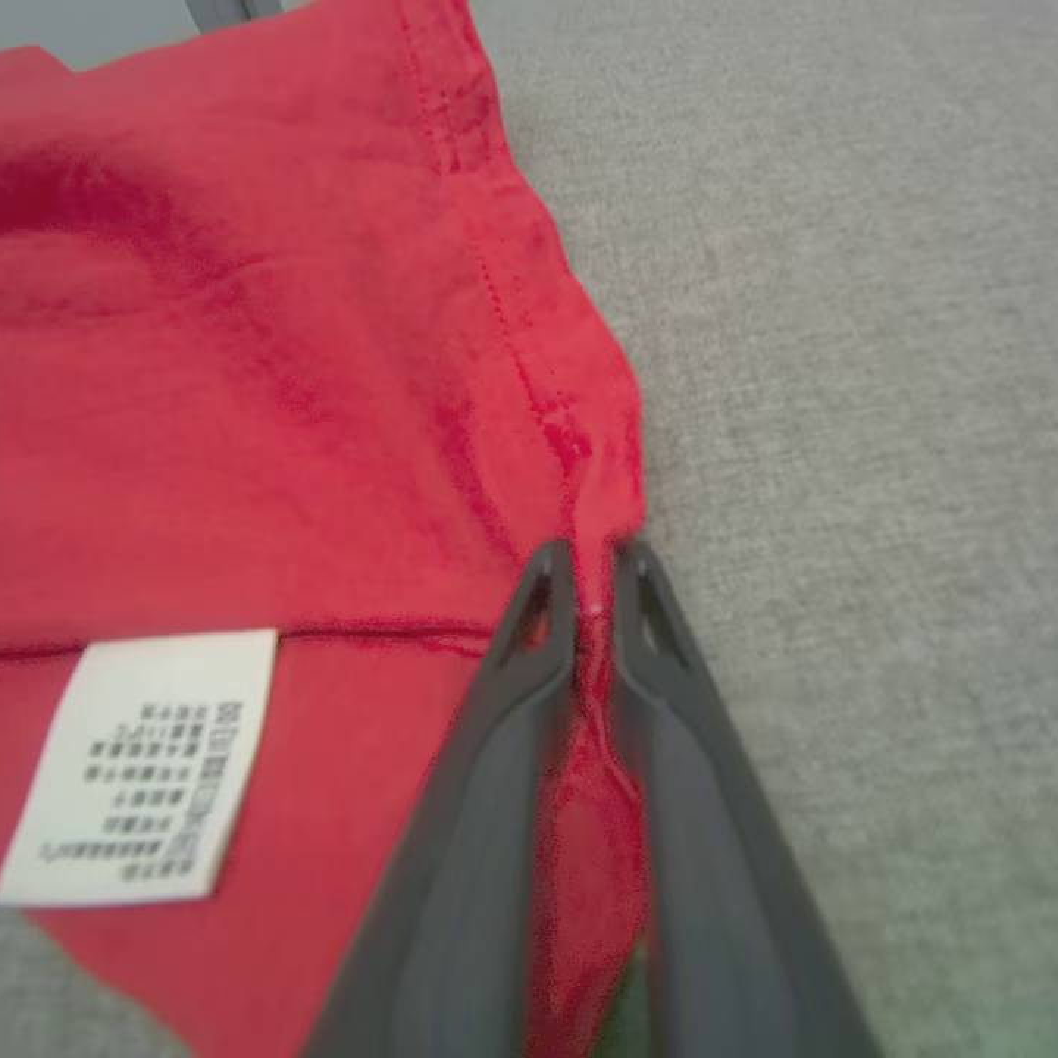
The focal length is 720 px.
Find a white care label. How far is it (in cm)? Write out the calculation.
Position in the image: (134, 766)
Endpoints: (99, 905), (184, 635)
Apparent size = sqrt((184 - 99)^2 + (905 - 635)^2) = 283 px
True size ≈ 3.2 cm
Distance from the camera = focal length * true size / apparent size = 720 * 3.2 / 283 = 8.1 cm
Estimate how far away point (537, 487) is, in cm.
10.4
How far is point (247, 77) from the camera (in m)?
0.138
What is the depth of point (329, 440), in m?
0.109
